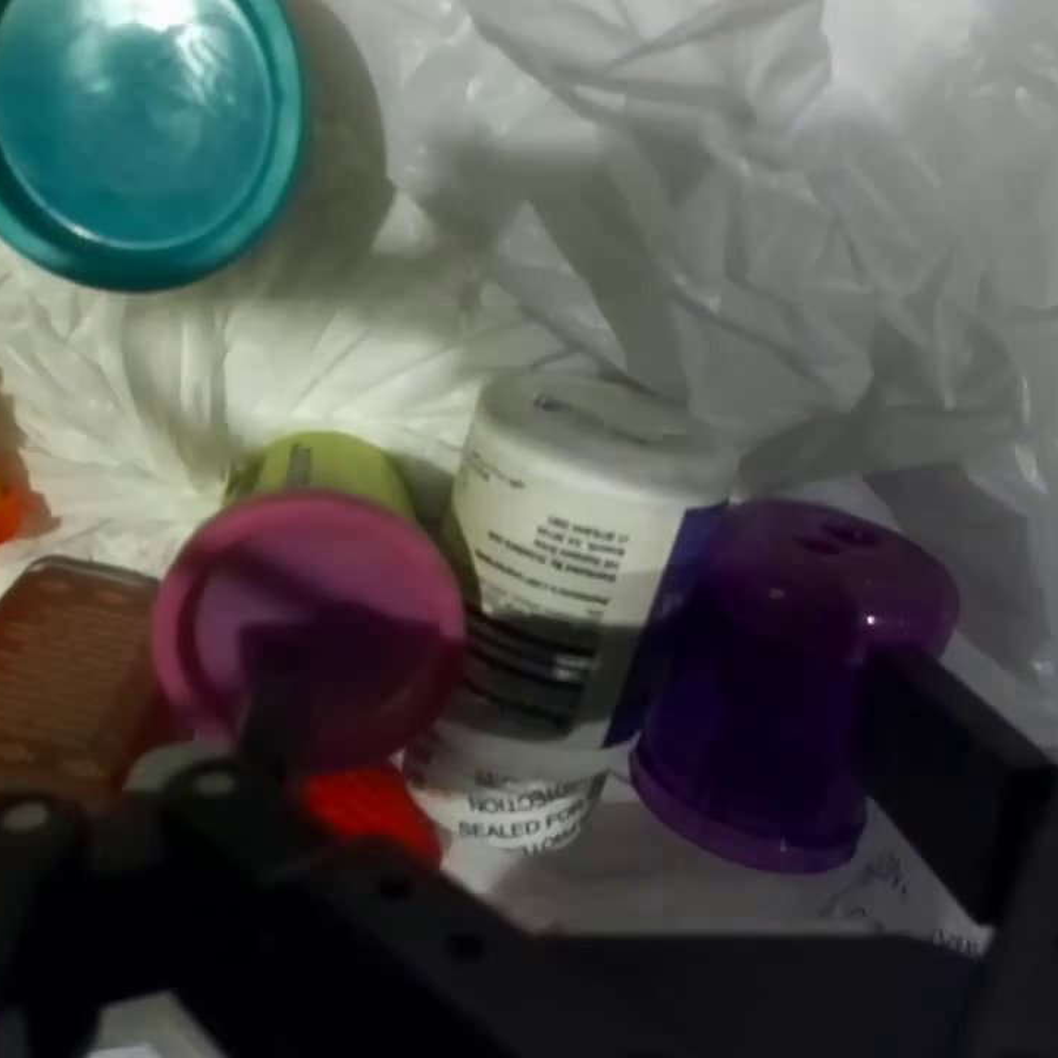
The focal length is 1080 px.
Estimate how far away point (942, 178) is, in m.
0.154
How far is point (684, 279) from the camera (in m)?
0.178
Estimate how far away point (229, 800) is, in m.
0.113
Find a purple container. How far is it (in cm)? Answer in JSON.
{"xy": [822, 589], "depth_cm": 18.4}
